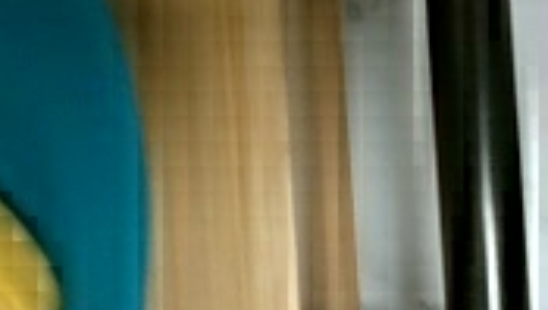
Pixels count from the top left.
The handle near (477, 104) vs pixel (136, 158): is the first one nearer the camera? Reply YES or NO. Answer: NO
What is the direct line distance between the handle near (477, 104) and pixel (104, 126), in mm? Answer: Approx. 93 millimeters
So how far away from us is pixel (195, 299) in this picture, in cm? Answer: Approx. 19.8 centimeters
